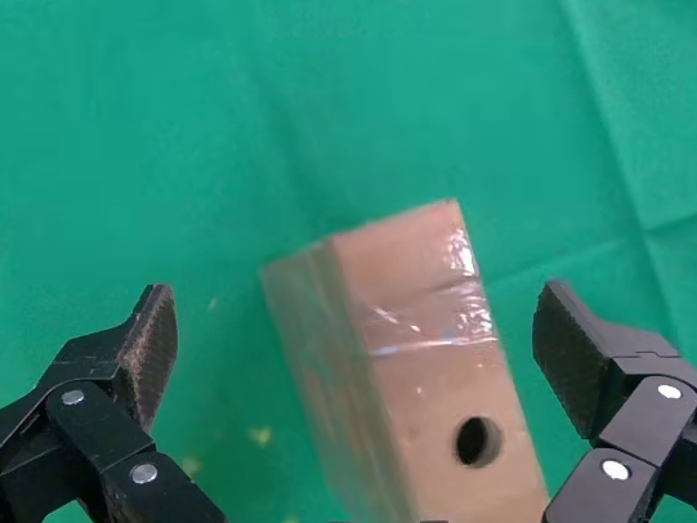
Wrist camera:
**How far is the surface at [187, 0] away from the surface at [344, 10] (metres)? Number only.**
0.124

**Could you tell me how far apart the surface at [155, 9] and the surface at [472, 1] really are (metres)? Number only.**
0.258

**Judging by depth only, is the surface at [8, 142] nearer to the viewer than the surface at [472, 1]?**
yes

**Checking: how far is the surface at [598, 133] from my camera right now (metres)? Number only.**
0.501

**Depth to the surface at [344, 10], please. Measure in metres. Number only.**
0.457

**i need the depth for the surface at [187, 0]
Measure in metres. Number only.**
0.431

